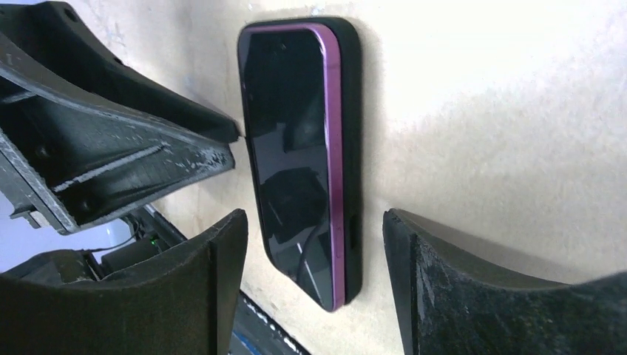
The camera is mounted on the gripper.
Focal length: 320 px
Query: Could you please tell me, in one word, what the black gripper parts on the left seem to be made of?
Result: Plastic
Query: Identify whichever of the point at x=404, y=24 and the phone at x=292, y=147 lies farther from the camera.
Result: the phone at x=292, y=147
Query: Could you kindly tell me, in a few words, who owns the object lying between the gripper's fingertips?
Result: Sorry, the photo can't tell.
Query: Is the separation between the point at x=83, y=221 and the camera under 8 centimeters?
Result: no
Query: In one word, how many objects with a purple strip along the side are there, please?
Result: One
